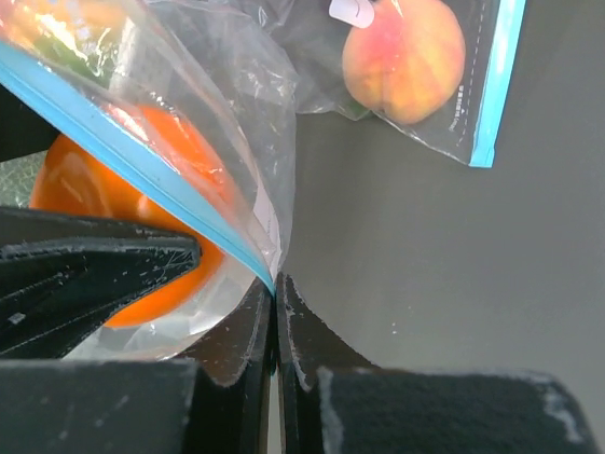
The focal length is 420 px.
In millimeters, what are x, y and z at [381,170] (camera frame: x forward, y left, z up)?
(295, -54, 39)

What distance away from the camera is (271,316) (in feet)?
0.36

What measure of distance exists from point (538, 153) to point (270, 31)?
195 millimetres

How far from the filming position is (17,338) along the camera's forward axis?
10.4 centimetres

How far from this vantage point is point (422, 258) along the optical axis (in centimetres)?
28.3

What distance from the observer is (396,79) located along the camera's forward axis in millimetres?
244

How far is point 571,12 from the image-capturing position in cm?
28.2

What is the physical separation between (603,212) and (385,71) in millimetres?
160

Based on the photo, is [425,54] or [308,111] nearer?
[425,54]

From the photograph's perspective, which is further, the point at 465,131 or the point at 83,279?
the point at 465,131

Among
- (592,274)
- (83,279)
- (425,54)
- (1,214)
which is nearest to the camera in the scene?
(1,214)

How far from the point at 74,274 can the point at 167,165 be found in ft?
0.12

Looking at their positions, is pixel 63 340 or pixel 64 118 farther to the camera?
pixel 63 340

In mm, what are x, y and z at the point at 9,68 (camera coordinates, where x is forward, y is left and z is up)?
(92, 67, 36)

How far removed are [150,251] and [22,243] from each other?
0.04 metres

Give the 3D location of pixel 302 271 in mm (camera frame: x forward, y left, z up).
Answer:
(299, 0, -31)

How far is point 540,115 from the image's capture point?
0.913 ft

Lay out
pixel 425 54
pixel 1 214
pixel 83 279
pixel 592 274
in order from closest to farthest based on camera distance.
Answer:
pixel 1 214 → pixel 83 279 → pixel 425 54 → pixel 592 274

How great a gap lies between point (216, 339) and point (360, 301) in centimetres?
20.8

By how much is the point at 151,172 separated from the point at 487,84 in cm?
22.8

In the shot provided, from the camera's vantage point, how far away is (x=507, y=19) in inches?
9.69

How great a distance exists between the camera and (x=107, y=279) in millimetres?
113

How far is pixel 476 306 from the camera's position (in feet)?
0.90
